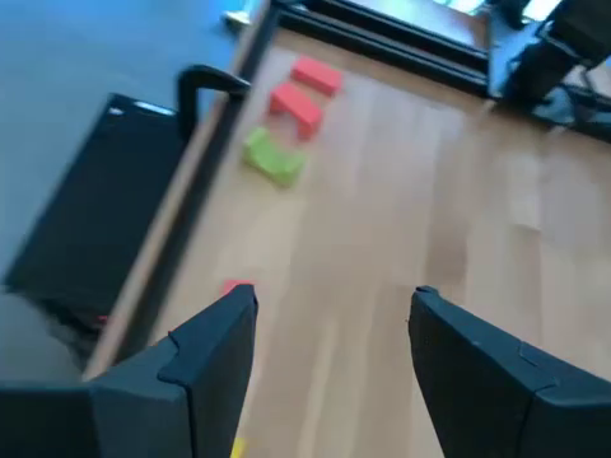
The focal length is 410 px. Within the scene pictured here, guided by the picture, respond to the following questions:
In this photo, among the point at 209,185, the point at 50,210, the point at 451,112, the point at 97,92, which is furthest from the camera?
the point at 97,92

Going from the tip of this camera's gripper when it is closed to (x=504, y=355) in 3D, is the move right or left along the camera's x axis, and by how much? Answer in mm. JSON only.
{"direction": "right", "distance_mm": 26}

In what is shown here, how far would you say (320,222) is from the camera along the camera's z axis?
0.445 meters

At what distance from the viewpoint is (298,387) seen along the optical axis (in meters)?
0.362

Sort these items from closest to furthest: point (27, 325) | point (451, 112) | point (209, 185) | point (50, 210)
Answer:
point (209, 185) → point (451, 112) → point (50, 210) → point (27, 325)

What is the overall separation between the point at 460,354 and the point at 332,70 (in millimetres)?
510

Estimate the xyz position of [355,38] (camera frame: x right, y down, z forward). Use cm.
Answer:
(6.9, -26.0, 56.7)

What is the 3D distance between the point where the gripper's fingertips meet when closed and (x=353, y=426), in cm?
29.3

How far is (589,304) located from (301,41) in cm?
48.6

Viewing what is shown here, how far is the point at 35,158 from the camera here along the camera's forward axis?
1268mm

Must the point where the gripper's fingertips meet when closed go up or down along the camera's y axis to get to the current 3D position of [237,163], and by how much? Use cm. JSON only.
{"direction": "up", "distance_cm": 9.2}

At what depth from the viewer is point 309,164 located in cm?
47.6

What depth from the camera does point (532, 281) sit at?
473mm

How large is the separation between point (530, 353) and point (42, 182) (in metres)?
1.448

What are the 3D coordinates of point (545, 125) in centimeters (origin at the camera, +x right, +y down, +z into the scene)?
(34.5, -14.9, 60.1)

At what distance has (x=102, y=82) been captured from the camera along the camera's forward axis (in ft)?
4.806

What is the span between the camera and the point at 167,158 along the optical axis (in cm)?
82.4

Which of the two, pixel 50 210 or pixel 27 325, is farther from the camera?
pixel 27 325

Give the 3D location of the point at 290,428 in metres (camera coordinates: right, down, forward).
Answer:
(-0.012, 0.169, 0.346)

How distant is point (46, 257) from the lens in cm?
69.4

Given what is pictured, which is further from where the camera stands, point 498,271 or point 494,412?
point 498,271

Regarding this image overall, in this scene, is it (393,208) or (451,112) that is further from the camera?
(451,112)

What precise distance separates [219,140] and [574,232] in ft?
1.467

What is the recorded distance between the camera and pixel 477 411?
71 mm

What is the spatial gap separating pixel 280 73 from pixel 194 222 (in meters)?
0.243

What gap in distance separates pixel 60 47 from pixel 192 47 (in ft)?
1.577

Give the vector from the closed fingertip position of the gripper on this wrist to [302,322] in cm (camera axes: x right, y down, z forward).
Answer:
(-1.0, 6.8, 28.0)
